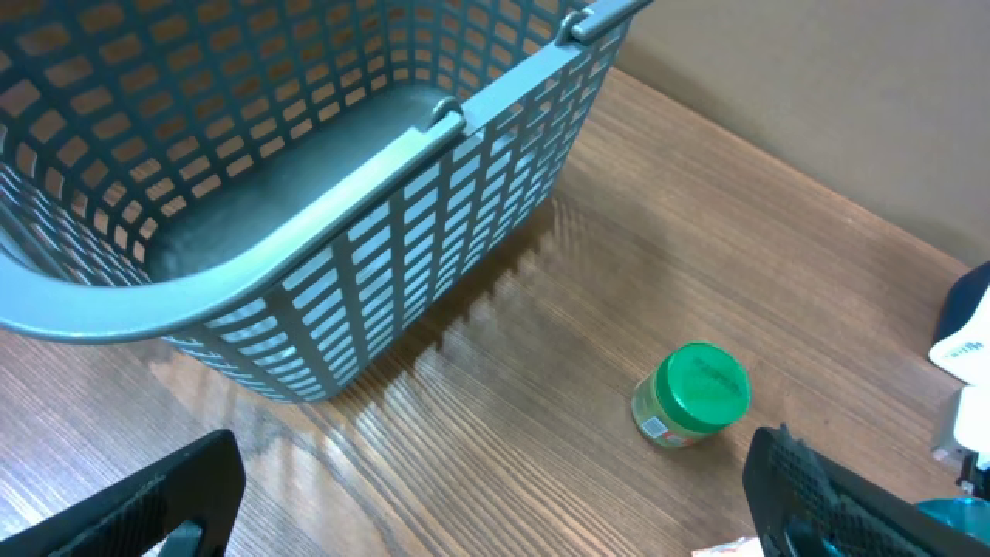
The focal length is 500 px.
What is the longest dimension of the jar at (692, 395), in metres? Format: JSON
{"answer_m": 0.098}
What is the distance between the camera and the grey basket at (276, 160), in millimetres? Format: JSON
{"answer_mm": 520}
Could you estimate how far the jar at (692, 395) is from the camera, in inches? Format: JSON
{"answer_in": 14.7}
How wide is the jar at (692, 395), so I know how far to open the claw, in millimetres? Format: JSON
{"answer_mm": 63}
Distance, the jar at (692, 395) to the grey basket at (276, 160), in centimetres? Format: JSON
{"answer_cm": 45.4}
